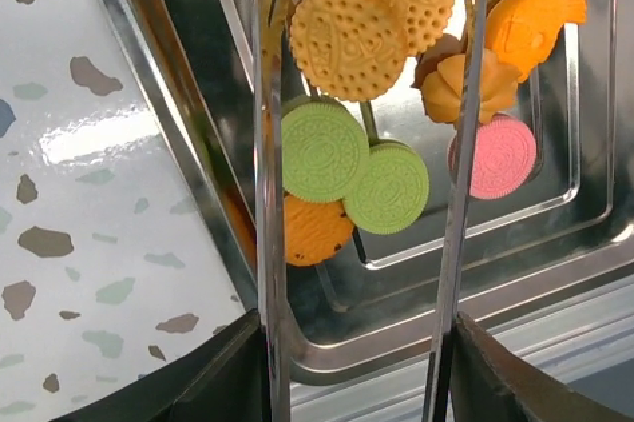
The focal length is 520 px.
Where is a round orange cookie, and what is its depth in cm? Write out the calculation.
Location: (317, 229)
Edge pixels: (285, 231), (352, 231)
Size in pixels = 352 − 285 = 67 px
True size ≈ 3.3 cm
Distance from the camera = focal length × true size / size in pixels = 520 × 3.3 / 67 = 25.6 cm
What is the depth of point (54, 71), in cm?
20.1
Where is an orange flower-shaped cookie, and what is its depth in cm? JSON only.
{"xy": [499, 78], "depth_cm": 22.7}
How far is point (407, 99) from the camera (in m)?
0.244
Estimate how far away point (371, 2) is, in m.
0.194
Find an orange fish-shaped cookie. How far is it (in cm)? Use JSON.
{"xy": [526, 22], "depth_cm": 22.3}
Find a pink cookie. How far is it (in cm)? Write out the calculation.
Location: (504, 151)
Edge pixels: (500, 197), (509, 116)
Size in pixels = √((509 − 500)² + (197 − 116)²) = 81 px
True size ≈ 4.3 cm
Distance from the camera = focal length × true size / size in pixels = 520 × 4.3 / 81 = 27.6 cm
